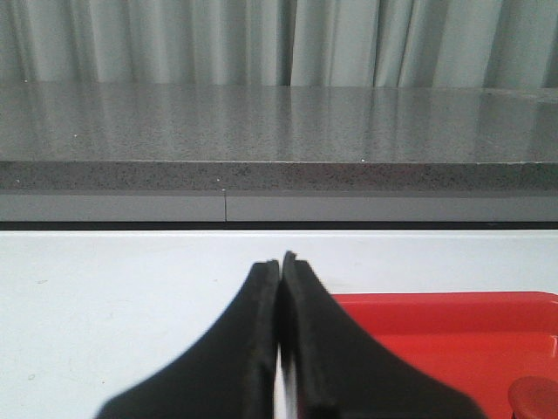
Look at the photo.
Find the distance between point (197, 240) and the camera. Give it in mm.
547 mm
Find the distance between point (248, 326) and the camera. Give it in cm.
8.4 cm
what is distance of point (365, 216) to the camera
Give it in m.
0.577 m
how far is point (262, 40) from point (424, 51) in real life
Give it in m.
0.412 m
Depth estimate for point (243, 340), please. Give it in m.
0.079 m
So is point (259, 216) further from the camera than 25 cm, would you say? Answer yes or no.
Yes
